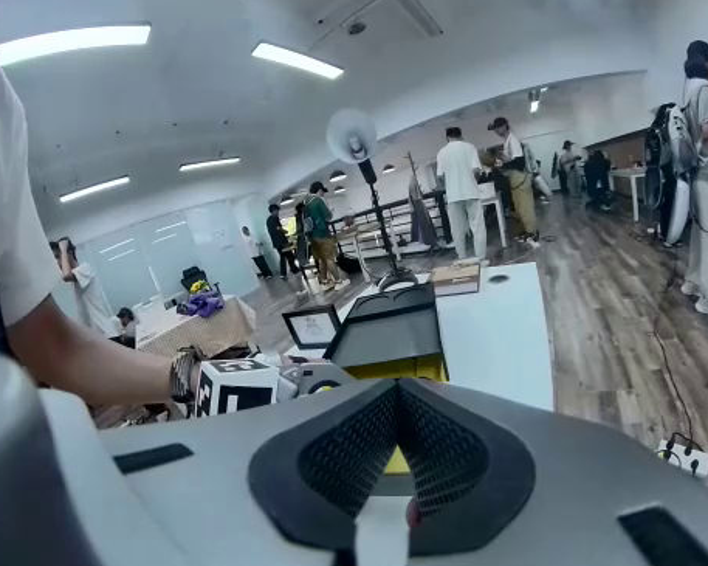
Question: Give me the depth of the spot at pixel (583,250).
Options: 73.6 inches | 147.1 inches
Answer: 73.6 inches

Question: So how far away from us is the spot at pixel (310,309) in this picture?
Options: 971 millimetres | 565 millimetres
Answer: 565 millimetres

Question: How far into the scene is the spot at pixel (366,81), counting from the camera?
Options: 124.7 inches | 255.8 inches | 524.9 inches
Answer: 124.7 inches

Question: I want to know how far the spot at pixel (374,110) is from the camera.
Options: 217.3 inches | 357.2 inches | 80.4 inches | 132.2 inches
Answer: 132.2 inches

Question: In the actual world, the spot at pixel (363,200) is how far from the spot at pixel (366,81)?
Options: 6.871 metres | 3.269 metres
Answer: 3.269 metres

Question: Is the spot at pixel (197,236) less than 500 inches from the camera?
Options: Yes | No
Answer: Yes

